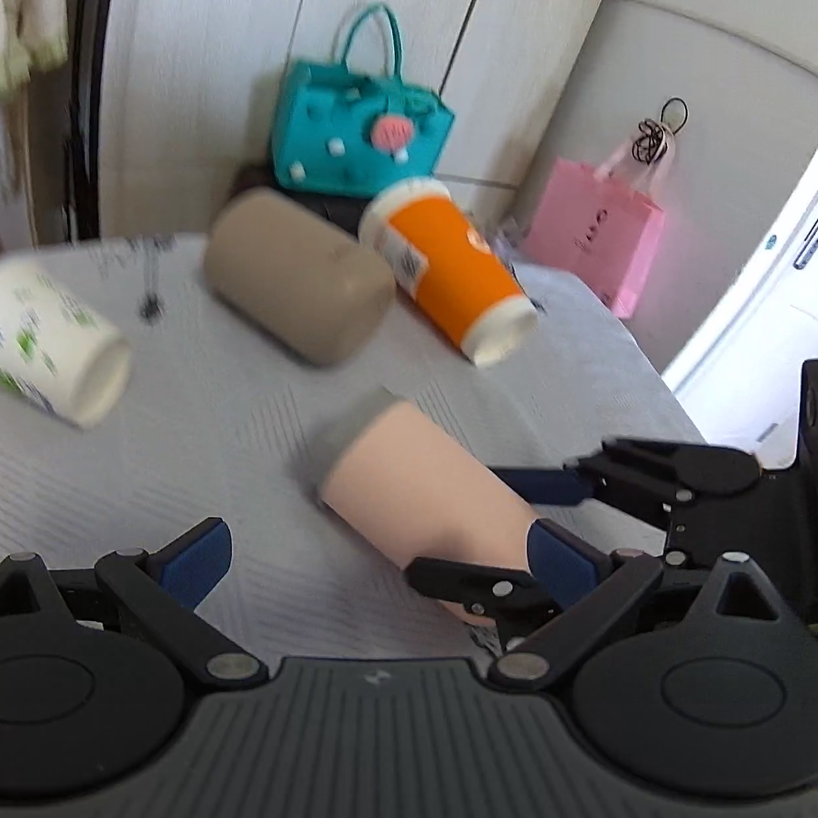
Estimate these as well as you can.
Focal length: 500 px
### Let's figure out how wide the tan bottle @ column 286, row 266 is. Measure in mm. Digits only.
73

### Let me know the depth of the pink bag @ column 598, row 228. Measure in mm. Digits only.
925

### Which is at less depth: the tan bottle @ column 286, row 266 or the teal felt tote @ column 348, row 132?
tan bottle

